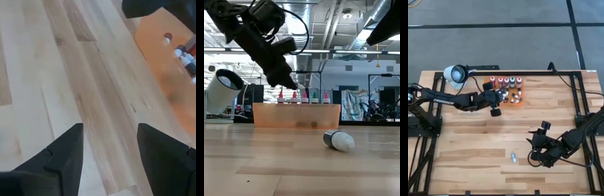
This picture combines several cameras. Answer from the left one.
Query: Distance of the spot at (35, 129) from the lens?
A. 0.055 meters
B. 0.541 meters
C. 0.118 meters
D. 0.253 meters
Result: D. 0.253 meters
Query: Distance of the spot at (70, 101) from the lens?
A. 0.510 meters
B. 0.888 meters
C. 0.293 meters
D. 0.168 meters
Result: C. 0.293 meters
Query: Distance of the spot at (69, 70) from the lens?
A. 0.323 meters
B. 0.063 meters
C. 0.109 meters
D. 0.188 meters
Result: A. 0.323 meters
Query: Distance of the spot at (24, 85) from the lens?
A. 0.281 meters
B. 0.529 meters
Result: A. 0.281 meters
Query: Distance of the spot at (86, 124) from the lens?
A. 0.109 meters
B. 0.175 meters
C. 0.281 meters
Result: C. 0.281 meters
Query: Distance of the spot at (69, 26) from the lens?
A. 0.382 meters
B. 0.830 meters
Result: A. 0.382 meters
